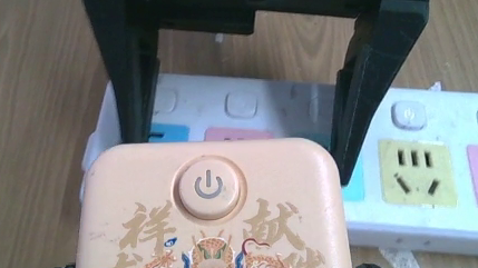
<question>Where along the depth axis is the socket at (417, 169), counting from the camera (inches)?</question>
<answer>approximately 8.0 in</answer>
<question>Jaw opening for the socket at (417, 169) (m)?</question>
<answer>approximately 0.033 m</answer>
